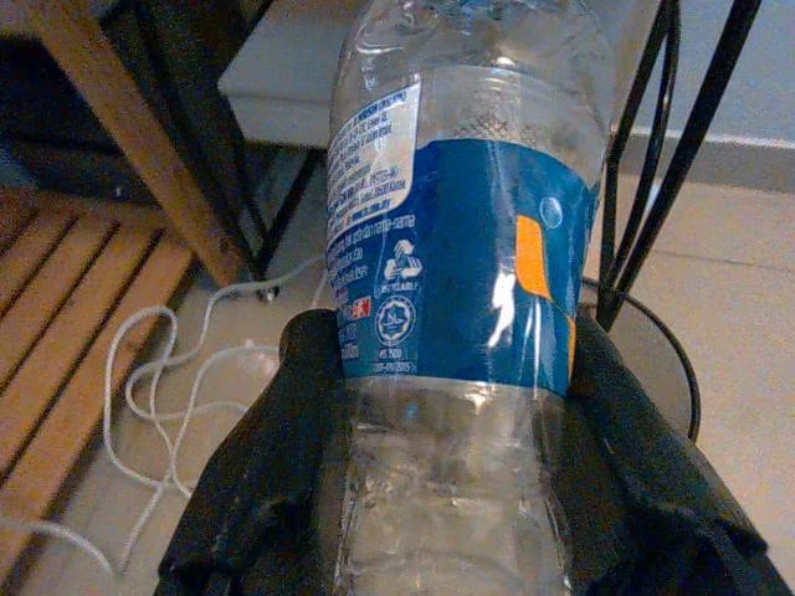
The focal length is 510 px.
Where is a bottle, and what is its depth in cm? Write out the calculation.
Pixel: (470, 111)
Endpoints: (335, 296), (577, 299)
Size in the image = √((577 - 335)² + (299 - 296)²) = 242 px
Physical size ≈ 3.6 cm
Distance from the camera = focal length · physical size / size in the image = 510 · 3.6 / 242 = 7.6 cm
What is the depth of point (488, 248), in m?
0.068
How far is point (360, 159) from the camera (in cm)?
7.9
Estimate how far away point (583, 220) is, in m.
0.076
